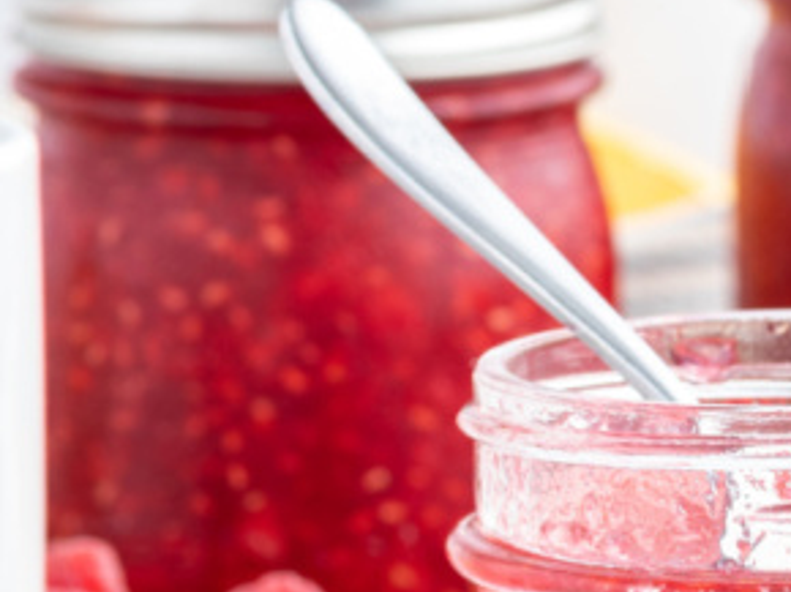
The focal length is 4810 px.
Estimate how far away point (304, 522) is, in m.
0.62
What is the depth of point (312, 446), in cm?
62.3
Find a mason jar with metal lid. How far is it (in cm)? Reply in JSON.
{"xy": [274, 219], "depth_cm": 61.9}
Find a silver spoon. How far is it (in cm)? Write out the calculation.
Location: (454, 186)
Edges: (285, 12), (672, 399)
Size in the image = √((672 − 285)² + (399 − 12)²) = 547 px
Real size ≈ 5.4 cm
Depth = focal length × real size ÷ size in the image = 4810 × 5.4 ÷ 547 = 47.5 cm
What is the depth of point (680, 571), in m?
0.45
